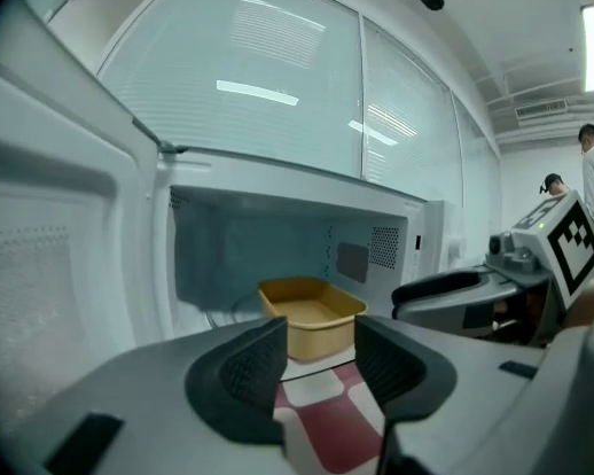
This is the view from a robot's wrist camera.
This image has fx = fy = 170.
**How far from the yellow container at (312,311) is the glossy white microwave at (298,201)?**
7.6 inches

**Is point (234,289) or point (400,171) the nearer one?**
point (234,289)

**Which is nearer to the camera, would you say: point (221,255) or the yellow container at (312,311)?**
the yellow container at (312,311)

